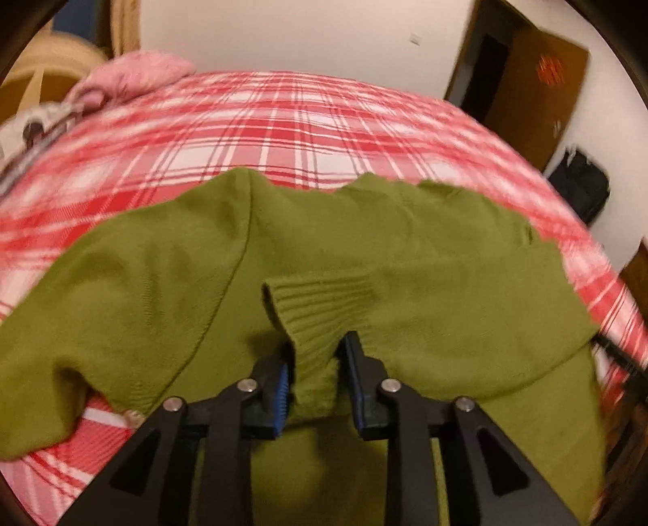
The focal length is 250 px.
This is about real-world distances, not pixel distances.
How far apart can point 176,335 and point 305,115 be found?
1.320 feet

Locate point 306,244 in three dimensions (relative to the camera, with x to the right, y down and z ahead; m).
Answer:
(-0.007, -0.021, 0.166)

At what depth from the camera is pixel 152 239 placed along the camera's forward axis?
141mm

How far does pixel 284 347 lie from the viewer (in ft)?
0.354

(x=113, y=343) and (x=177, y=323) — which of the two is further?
(x=177, y=323)

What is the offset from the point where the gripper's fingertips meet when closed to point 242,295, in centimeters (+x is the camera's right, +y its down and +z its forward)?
(-4.2, -2.3, 0.5)

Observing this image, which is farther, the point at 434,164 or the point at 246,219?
the point at 434,164

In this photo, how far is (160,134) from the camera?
0.271 m

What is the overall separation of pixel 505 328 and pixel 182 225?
0.254 m

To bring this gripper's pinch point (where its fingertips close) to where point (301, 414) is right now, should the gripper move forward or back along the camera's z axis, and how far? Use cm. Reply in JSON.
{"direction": "back", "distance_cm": 3.2}

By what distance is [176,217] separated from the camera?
0.162m

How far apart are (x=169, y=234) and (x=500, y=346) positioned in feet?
0.820

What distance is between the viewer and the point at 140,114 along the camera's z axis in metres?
0.347

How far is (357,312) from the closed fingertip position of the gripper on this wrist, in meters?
0.028

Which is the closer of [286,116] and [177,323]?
[177,323]

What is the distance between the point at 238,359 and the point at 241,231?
88 millimetres

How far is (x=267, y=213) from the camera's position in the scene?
173 millimetres

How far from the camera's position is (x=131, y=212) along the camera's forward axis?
0.150m

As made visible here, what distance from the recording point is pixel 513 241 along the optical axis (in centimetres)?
21.1

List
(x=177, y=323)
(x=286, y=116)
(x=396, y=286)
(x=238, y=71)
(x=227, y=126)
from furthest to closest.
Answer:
1. (x=238, y=71)
2. (x=286, y=116)
3. (x=227, y=126)
4. (x=396, y=286)
5. (x=177, y=323)

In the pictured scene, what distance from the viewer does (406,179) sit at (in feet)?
0.885

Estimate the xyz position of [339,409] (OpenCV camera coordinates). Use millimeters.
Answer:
(11, 63, 104)

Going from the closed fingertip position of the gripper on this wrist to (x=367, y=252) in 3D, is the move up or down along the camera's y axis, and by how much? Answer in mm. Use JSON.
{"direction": "up", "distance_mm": 51}

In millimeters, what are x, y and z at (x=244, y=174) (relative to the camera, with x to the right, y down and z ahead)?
(-60, -83, 186)

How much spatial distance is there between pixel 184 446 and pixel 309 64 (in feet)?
6.598

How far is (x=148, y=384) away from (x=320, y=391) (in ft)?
0.269

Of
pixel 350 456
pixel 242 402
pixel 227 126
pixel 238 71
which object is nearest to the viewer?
pixel 242 402
